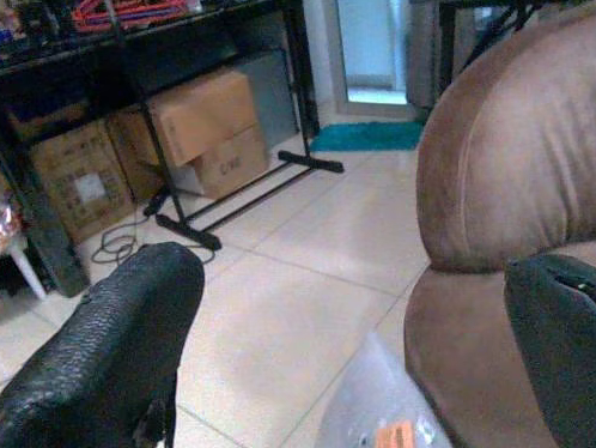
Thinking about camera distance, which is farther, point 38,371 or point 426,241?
point 426,241

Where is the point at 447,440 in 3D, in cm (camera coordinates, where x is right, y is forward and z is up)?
(17.2, 55.1, -24.9)

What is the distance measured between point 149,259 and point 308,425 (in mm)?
992

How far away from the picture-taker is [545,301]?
0.085 meters

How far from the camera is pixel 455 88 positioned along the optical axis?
736 millimetres

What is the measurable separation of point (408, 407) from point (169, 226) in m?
1.371

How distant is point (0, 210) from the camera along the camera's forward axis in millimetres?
1372

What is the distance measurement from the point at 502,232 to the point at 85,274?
4.296 feet

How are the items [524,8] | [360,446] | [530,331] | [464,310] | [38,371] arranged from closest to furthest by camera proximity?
[38,371], [530,331], [360,446], [464,310], [524,8]

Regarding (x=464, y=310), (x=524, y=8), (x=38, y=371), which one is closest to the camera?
(x=38, y=371)

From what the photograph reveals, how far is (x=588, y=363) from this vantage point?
7.2 cm

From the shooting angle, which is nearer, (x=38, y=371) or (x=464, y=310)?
(x=38, y=371)

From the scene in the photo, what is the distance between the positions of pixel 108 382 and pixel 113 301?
13 mm

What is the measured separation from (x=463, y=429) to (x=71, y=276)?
1332 mm

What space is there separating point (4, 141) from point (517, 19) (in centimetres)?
130.1

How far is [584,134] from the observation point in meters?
0.710

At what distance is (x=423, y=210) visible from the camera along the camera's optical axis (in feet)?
2.365

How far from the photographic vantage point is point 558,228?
0.748 metres

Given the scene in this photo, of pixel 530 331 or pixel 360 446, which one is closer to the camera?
pixel 530 331

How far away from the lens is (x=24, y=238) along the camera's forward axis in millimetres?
1477

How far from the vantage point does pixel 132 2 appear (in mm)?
1413

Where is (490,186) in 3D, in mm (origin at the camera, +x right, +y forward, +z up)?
(271, 681, 53)

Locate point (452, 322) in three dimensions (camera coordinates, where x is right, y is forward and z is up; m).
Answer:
(0.210, 0.652, -0.134)
